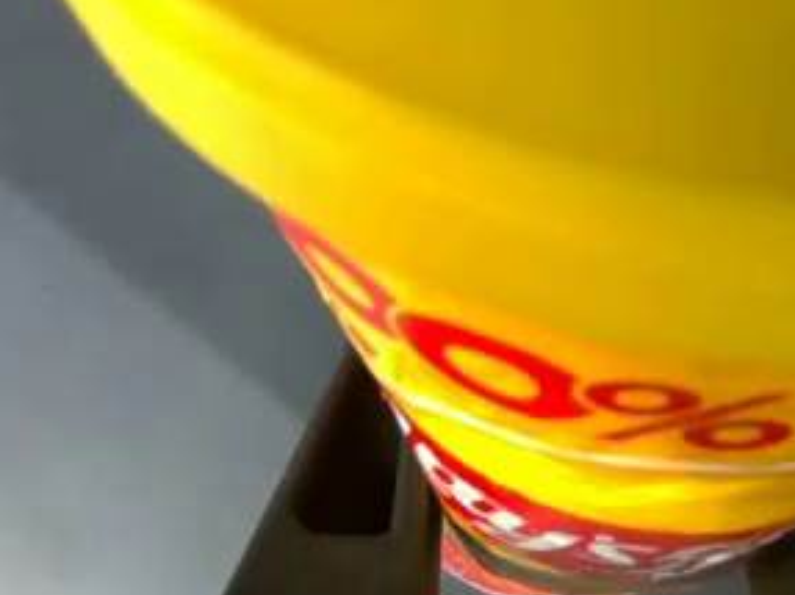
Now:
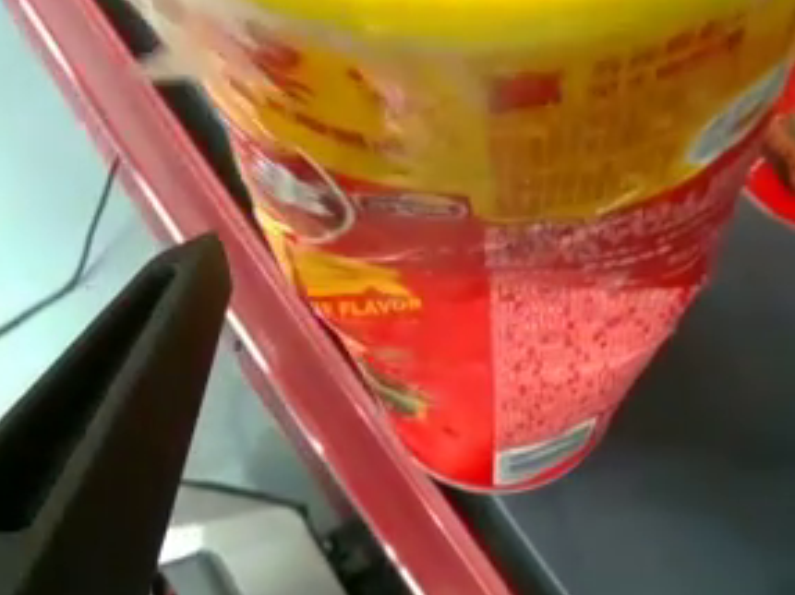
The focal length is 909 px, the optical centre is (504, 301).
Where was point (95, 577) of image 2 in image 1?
on the gripper
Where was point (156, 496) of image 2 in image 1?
on the gripper
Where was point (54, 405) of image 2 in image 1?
on the gripper
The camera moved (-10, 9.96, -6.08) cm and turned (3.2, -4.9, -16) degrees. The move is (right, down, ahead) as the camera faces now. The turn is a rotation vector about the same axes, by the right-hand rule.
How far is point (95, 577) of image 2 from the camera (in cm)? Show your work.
Same point in image 1: it moves with the camera, so can't triangulate
Estimated depth ≈ 8.4 cm
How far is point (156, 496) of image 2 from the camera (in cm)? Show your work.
Same point in image 1: it moves with the camera, so can't triangulate
Estimated depth ≈ 9.9 cm
